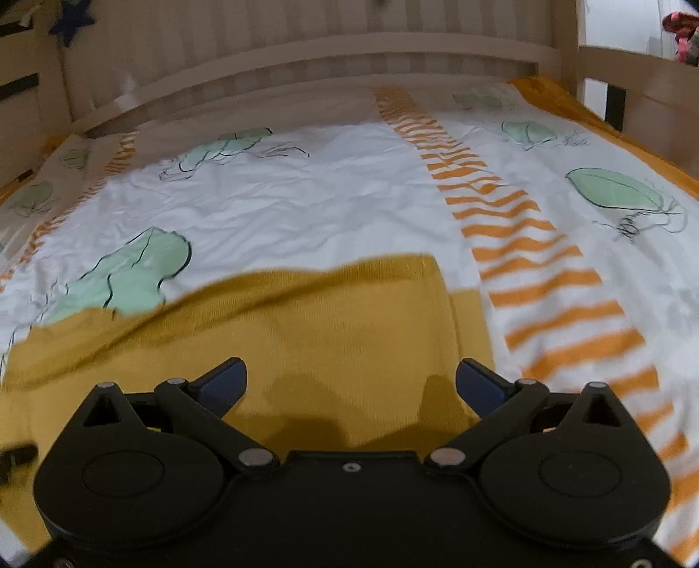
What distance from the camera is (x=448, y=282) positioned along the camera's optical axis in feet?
0.742

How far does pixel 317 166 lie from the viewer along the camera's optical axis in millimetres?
443

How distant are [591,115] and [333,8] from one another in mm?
792

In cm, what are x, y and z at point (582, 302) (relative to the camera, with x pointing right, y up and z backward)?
(16.0, -1.1, -18.7)

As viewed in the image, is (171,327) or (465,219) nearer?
(171,327)

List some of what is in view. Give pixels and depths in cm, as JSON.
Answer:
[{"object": "wooden slatted bed rail", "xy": [332, 48], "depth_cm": 78.3}]

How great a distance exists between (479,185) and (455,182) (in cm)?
2.8

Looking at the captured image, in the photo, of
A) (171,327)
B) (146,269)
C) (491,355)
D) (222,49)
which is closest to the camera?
(491,355)

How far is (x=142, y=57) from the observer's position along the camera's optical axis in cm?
75.8

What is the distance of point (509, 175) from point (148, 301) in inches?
16.75

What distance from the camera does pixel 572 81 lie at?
2.236 ft

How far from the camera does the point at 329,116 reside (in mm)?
710

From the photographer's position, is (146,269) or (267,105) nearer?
(146,269)

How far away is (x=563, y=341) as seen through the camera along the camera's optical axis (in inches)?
6.64

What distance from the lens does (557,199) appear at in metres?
0.300

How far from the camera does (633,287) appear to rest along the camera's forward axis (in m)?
0.181

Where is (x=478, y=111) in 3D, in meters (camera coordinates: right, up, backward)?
(0.280, 0.395, -0.620)

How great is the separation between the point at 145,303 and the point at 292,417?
19.2cm
